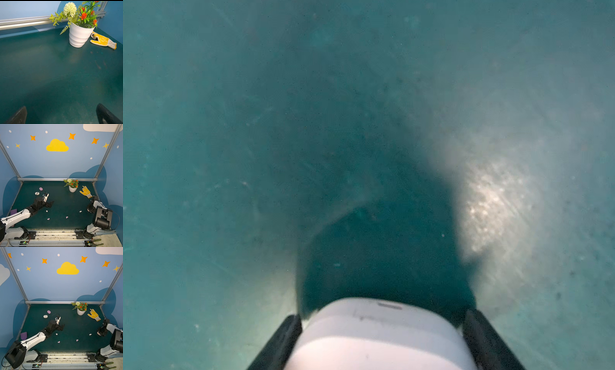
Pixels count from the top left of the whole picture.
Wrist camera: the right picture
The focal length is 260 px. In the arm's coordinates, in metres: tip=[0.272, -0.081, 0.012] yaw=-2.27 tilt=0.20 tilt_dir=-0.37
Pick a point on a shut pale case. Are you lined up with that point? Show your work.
Shut pale case: at (382, 366)
Spot straight below the gripper: (370, 325)
Error right in the image: about 0.004 m
Error up in the image: about 0.008 m, ignoring height (the point only appears below the landing spot because of the viewpoint)
Image right, in the arm's axes = (cos(yaw), sin(yaw)) = (cos(-2.27), sin(-2.27)) = (-0.644, -0.765)
Image up, in the arm's axes = (-sin(yaw), cos(yaw)) = (0.765, -0.644)
Move = error right * image right + error up * image up = 0.004 * (-0.644, -0.765) + 0.008 * (0.765, -0.644) = (0.004, -0.008) m
Target = tip + move = (0.272, -0.081) + (0.004, -0.008) = (0.276, -0.089) m
Distance to move = sqrt(0.004^2 + (-0.008)^2) = 0.009 m
Lined up (within 0.02 m)? 0.009 < 0.02, so yes
